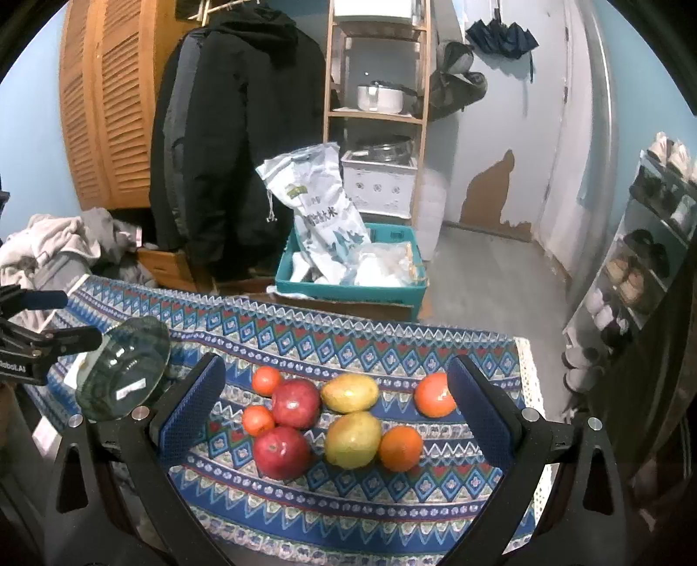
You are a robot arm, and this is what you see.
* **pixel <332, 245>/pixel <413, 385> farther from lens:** Pixel <332, 245>.
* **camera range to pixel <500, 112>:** 1079 millimeters.
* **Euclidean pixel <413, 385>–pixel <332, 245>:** 371 millimeters.
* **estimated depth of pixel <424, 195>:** 1063 millimeters.
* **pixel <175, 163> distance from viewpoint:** 574 millimeters.
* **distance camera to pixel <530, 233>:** 1475 millimeters.
